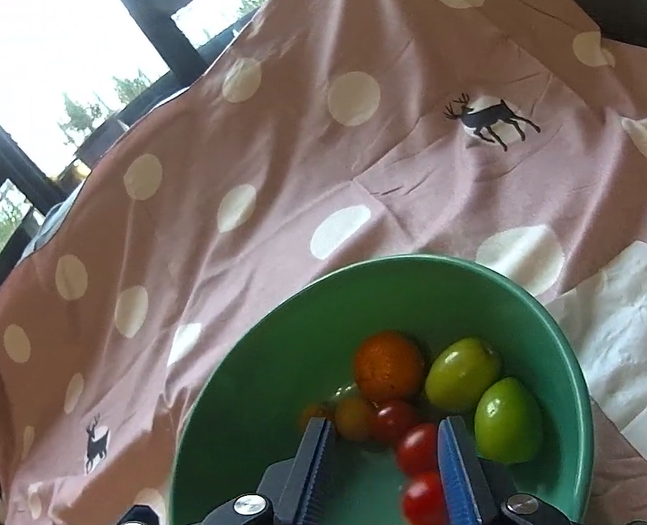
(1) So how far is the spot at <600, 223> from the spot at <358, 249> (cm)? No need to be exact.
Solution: 19 cm
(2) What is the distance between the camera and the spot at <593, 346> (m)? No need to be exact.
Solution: 0.18 m
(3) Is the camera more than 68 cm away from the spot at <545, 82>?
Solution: No
